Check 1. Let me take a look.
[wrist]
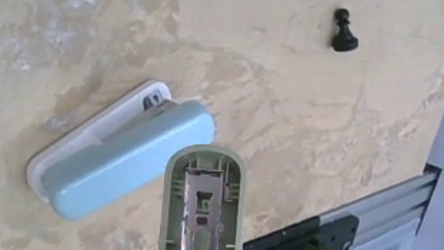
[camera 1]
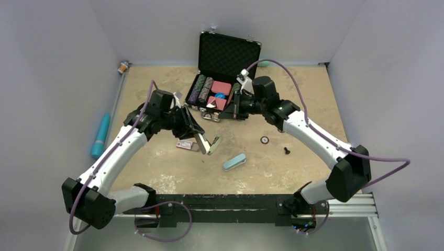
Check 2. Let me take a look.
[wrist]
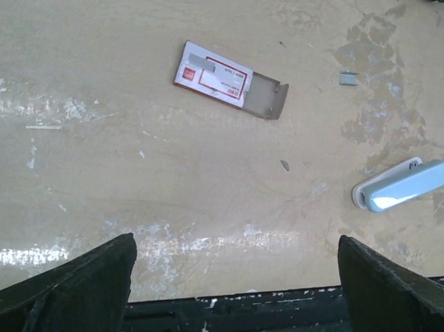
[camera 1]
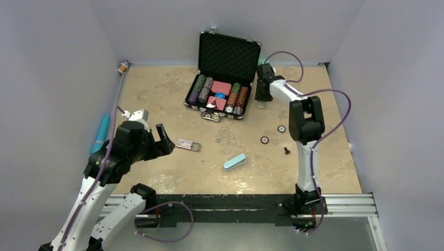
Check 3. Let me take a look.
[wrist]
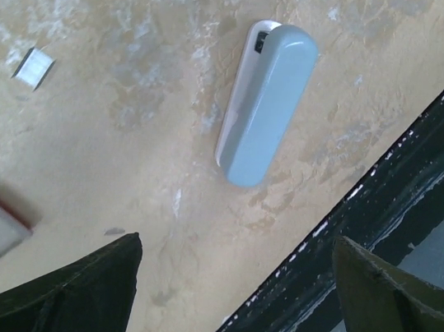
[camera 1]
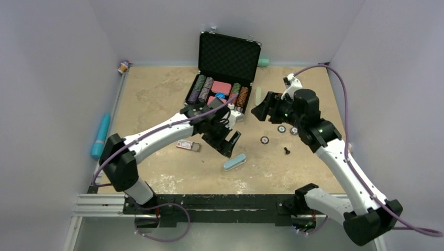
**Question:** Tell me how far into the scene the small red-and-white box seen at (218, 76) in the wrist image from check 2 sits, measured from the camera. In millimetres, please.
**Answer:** 330

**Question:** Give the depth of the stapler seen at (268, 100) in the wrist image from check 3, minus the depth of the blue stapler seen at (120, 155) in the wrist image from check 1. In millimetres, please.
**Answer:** -132

